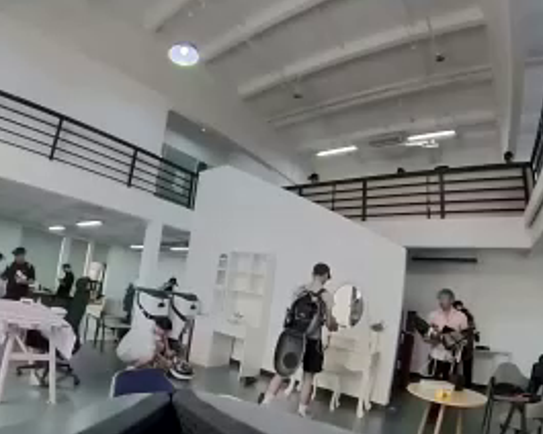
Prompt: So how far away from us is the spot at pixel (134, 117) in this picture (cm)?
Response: 538.8 centimeters

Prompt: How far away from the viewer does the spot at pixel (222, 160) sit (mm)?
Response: 9132 millimeters

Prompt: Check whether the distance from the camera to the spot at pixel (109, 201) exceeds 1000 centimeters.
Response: nope

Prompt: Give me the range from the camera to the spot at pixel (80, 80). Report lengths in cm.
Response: 447.5 centimeters

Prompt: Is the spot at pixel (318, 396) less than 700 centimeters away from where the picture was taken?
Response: yep

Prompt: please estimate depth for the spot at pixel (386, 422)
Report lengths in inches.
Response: 126.9 inches

